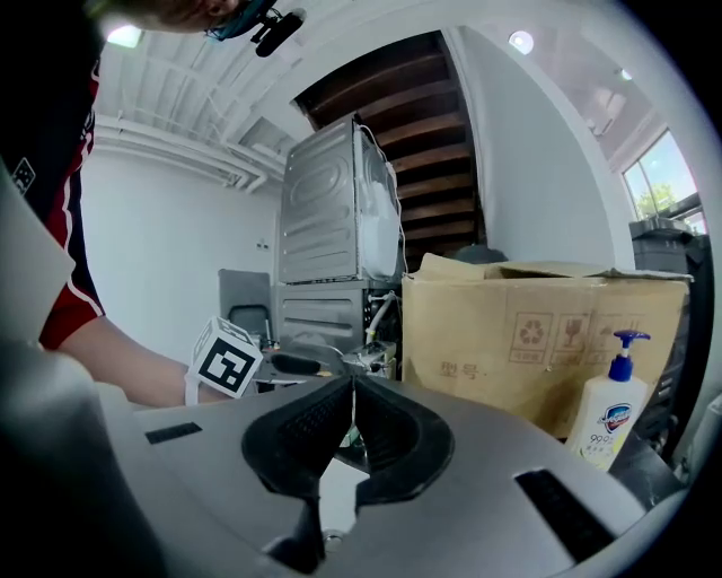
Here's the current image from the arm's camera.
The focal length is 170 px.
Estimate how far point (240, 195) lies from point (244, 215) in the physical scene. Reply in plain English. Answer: In the real scene, point (244, 215) and point (240, 195) are separated by 27.2 centimetres, point to point.
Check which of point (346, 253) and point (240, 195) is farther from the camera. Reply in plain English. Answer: Of point (346, 253) and point (240, 195), the camera is farther from point (240, 195).
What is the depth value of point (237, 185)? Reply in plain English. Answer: Measured from the camera, point (237, 185) is 169.2 centimetres away.
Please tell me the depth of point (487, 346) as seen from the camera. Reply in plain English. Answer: From the viewpoint of this photo, point (487, 346) is 19.1 centimetres away.
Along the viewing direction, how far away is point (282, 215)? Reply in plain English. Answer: Point (282, 215) has a depth from the camera of 81.4 centimetres.
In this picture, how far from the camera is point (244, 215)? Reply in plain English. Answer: Measured from the camera, point (244, 215) is 187.3 centimetres away.
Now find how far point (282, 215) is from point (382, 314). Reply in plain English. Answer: Point (282, 215) lies at a distance from point (382, 314) of about 71.9 centimetres.
